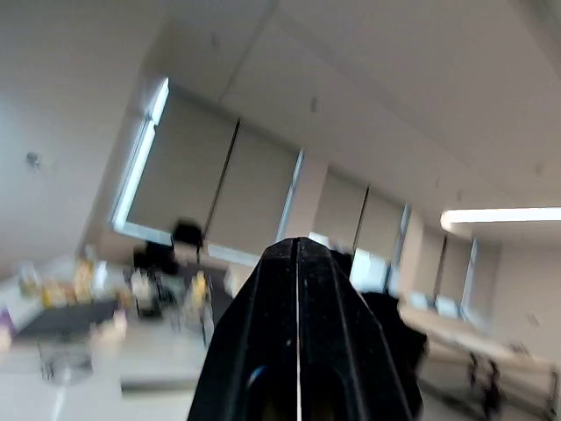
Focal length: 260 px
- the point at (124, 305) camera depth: 0.939 meters
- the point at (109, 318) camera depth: 0.789 meters
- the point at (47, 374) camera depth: 0.565 meters
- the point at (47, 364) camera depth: 0.598 meters
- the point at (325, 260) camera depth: 0.074 meters
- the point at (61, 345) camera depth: 0.701 meters
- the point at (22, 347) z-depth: 0.631 meters
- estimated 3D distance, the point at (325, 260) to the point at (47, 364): 0.824 meters
